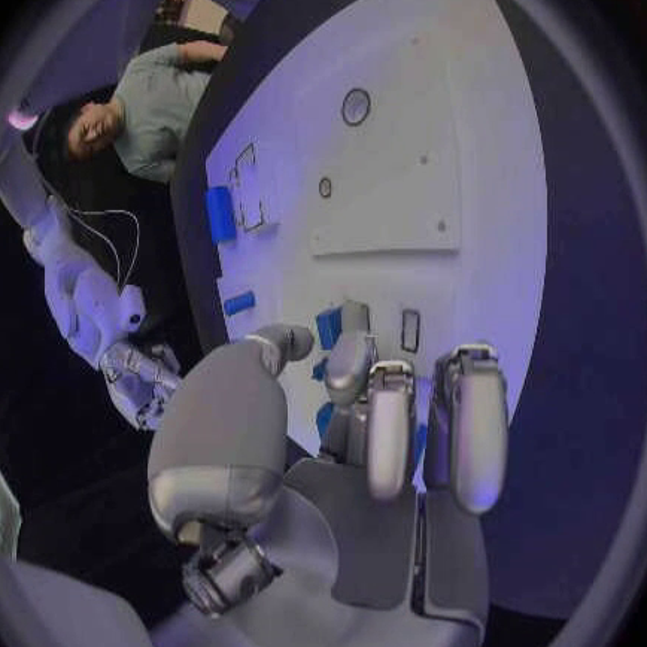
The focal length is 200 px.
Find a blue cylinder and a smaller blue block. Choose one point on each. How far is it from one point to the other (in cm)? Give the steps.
Blue cylinder: pixel (246, 300), depth ≈ 22.8 cm
Smaller blue block: pixel (218, 202), depth ≈ 21.9 cm
Difference in the image plane ≈ 11.3 cm
Depth difference = 22.8 − 21.9 = 0.9 cm
Total distance = √(difference in the image plane² + depth difference²) = √(11.3² + 0.9²) = 11.3 cm
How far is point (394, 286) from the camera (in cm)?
12.2
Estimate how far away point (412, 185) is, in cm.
9.1
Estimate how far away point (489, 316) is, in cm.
8.5
